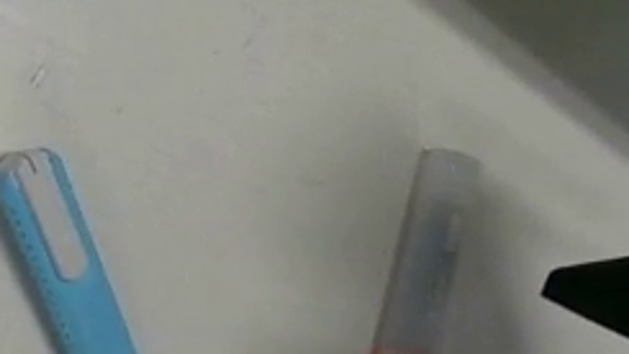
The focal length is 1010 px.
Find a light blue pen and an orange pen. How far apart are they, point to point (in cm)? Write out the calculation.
Light blue pen: at (91, 342), depth ≈ 26.9 cm
Orange pen: at (406, 329), depth ≈ 35.1 cm
Gap in the image plane ≈ 10.2 cm
Depth gap = 35.1 - 26.9 = 8.2 cm
Straight-line distance = sqrt(gap in the image plane^2 + depth gap^2) = sqrt(10.2^2 + 8.2^2) = 13.1 cm
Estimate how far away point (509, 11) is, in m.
0.36
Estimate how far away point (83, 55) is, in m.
0.26
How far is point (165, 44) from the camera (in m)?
0.28
